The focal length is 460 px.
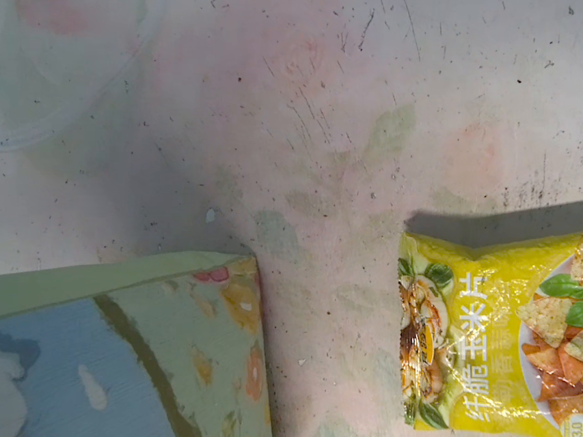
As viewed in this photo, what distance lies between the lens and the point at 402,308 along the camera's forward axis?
1.016 ft

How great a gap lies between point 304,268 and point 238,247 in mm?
63

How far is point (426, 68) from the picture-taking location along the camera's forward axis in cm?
31.4

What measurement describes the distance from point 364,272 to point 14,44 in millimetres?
426

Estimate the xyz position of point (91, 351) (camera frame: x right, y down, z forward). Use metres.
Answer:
(-0.089, 0.059, 0.237)

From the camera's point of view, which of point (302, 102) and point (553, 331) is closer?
point (553, 331)

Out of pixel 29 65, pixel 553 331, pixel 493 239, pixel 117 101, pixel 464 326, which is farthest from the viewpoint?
pixel 29 65

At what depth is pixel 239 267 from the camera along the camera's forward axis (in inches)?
14.36

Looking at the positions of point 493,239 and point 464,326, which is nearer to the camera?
point 464,326

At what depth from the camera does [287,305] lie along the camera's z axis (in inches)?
14.65

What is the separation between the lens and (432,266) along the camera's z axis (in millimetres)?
277

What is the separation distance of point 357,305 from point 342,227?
0.06 meters

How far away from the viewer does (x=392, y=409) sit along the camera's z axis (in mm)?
325

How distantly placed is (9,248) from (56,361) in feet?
1.21

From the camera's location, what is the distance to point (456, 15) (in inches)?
11.96

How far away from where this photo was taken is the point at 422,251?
0.932 feet

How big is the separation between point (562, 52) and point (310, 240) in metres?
0.21

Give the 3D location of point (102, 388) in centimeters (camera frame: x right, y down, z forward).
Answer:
(-8.2, 7.4, 23.1)

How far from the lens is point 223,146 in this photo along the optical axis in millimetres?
406

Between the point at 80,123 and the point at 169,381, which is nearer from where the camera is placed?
the point at 169,381

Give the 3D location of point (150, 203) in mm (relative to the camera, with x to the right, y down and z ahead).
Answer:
(-117, -10, 448)

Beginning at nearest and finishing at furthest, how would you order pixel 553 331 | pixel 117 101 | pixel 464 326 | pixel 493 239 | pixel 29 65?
pixel 553 331 < pixel 464 326 < pixel 493 239 < pixel 117 101 < pixel 29 65

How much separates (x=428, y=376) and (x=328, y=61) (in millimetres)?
225
